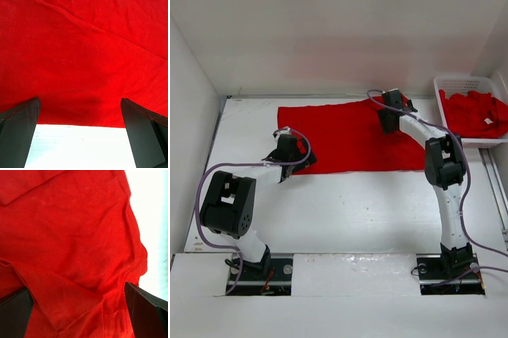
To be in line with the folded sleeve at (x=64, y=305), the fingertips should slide 0.6 inches left.
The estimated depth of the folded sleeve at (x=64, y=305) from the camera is 6.2 inches.
